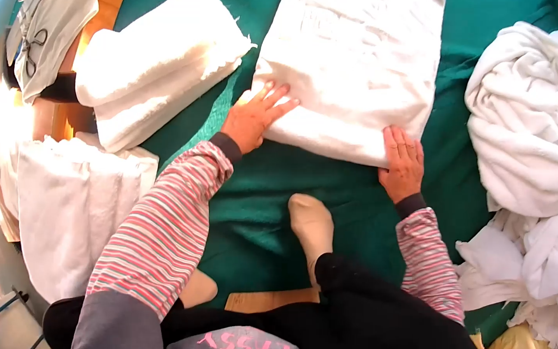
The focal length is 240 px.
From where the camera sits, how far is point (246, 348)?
221 mm

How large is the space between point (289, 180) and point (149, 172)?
299mm

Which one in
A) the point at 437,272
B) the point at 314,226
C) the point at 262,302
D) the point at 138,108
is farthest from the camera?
the point at 262,302

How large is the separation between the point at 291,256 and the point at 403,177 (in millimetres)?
294

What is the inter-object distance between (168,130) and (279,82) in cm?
25.3

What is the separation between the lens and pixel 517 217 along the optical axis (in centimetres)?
34.7

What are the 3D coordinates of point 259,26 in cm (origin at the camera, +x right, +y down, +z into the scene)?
(-4.5, -28.7, 40.1)

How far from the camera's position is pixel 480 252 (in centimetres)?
43.8

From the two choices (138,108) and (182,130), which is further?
(182,130)

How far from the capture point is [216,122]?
46.7cm

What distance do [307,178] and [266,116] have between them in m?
0.156

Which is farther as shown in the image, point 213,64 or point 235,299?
point 235,299

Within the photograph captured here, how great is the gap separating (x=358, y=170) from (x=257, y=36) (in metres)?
0.346

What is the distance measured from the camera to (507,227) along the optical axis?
40.6cm

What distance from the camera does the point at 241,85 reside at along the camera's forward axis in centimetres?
44.2

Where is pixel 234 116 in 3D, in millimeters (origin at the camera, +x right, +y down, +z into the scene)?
(-75, -97, 389)

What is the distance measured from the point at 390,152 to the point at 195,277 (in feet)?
1.557

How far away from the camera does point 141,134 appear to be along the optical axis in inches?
17.03

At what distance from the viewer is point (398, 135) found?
40.8cm

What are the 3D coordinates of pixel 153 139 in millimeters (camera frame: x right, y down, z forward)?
(-281, -77, 474)

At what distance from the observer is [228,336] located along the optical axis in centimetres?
22.4

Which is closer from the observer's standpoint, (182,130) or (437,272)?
(437,272)

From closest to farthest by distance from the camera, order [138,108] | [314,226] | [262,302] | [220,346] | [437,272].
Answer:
[220,346]
[437,272]
[138,108]
[314,226]
[262,302]
